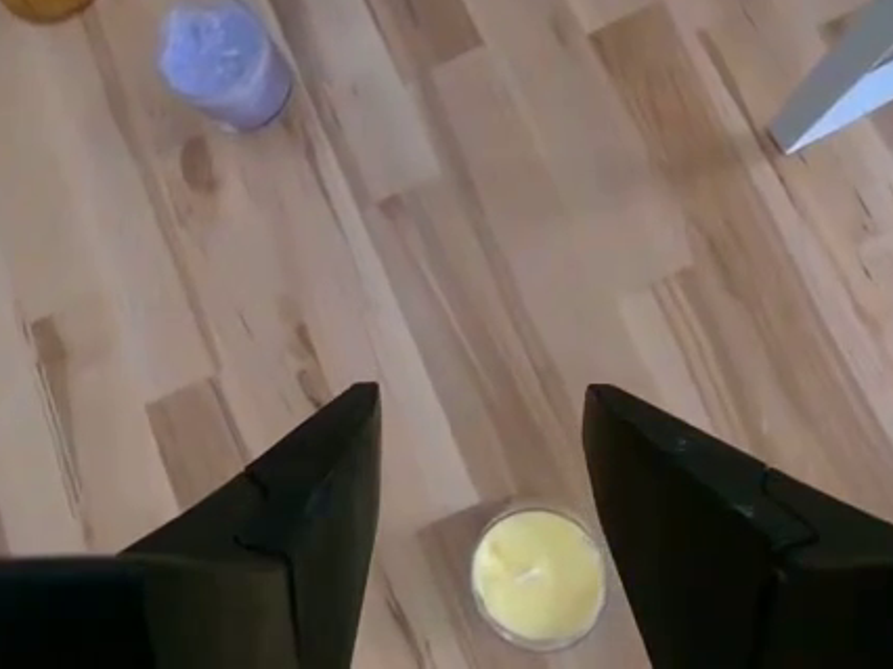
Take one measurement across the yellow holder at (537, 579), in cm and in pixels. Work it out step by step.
Real span: about 5.0 cm
Edges: (470, 579), (604, 579)
Span in the image = 604 - 470 = 134 px
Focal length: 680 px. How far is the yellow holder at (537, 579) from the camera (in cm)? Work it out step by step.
Depth = focal length * real span / span in the image = 680 * 5.0 / 134 = 25.4 cm
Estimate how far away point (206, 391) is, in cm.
32.3
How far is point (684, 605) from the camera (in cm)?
7.5
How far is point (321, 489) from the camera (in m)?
0.069
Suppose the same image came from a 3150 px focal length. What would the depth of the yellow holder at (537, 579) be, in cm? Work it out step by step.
Depth = focal length * real span / span in the image = 3150 * 5.0 / 134 = 117.5 cm
